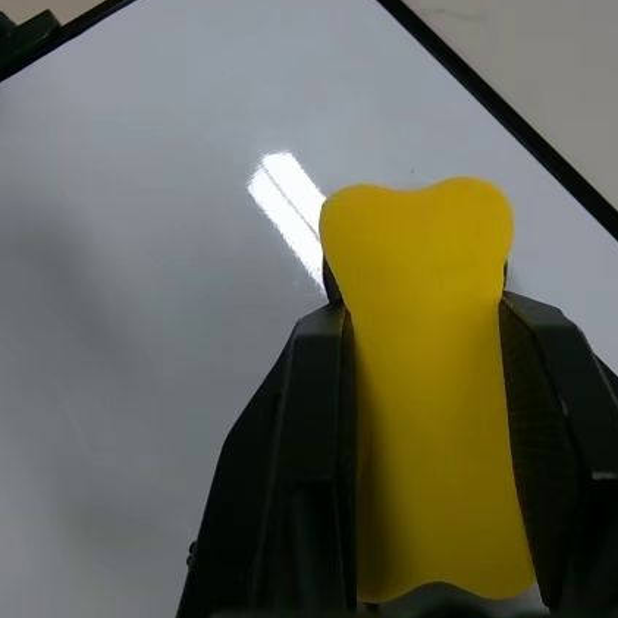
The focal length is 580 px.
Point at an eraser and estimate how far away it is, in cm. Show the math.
Pixel: (426, 386)
Edge pixels: (414, 189), (438, 581)
Span in pixels = √((438 - 414)² + (581 - 189)²) = 393 px
True span ≈ 6.2 cm
Distance = focal length · true span / span in pixels = 580 · 6.2 / 393 = 9.2 cm
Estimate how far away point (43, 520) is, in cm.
11.3
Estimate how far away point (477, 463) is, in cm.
8.7
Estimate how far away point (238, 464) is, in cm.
6.4
